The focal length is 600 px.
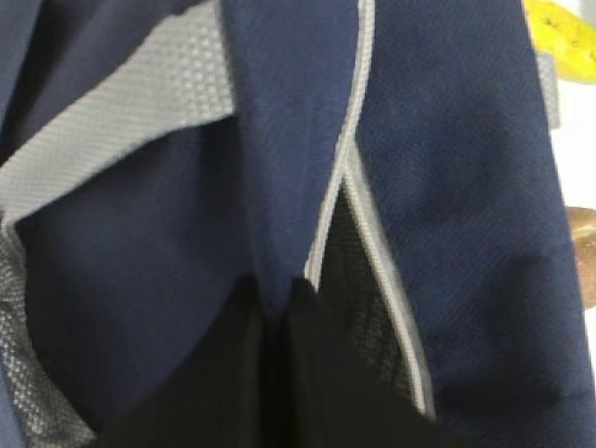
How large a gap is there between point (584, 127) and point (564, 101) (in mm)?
25

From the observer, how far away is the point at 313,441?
67mm

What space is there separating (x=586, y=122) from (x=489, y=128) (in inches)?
14.26

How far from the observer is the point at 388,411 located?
0.246ft

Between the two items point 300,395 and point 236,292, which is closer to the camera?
point 300,395

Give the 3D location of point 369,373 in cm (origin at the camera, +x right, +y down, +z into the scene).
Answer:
(1.0, 2.0, 8.5)

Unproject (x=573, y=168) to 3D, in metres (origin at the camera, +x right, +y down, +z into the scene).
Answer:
(0.200, -0.041, 0.454)

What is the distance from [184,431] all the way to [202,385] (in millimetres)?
12

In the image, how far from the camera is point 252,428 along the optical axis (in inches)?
2.74

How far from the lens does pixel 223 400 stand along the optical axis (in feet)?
0.25

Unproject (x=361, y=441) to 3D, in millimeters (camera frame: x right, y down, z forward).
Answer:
(7, 23, 67)

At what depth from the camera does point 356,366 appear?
87 mm

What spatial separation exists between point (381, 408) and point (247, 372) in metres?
0.02

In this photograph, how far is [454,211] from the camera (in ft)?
0.49

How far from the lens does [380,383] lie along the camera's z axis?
0.08 metres

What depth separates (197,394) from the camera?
3.01 inches

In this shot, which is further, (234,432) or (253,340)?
(253,340)

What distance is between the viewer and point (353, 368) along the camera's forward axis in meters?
0.09

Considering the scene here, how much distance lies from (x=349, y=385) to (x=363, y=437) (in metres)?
0.01
